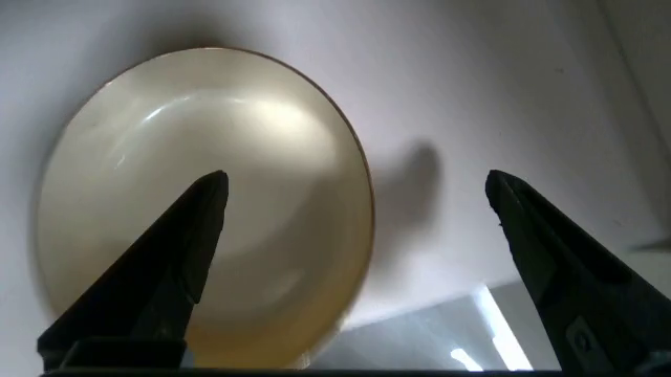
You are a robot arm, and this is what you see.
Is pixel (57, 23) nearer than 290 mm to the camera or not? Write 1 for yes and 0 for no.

1

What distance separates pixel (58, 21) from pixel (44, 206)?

around 93 mm

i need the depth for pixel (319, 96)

around 148 mm

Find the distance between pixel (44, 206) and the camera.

around 155 mm

